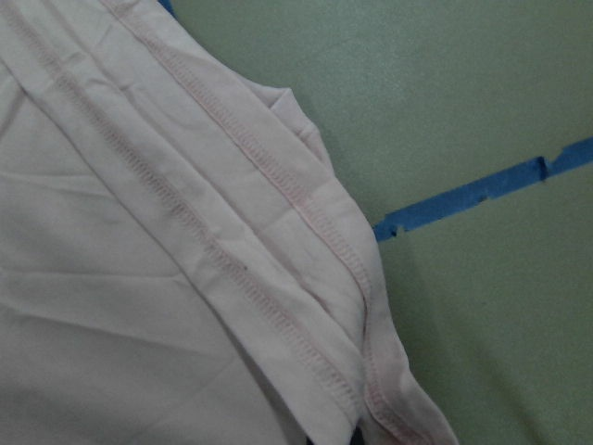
The estimated depth of pixel column 274, row 120 from the camera is 7.7 inches.
The estimated depth of pixel column 143, row 255 from the camera is 7.5 inches.
The estimated depth of pixel column 352, row 351 from the camera is 6.8 inches.
The estimated depth of pixel column 489, row 258 from the camera is 7.0 inches.
The estimated depth of pixel column 59, row 307 from the camera is 7.4 inches.
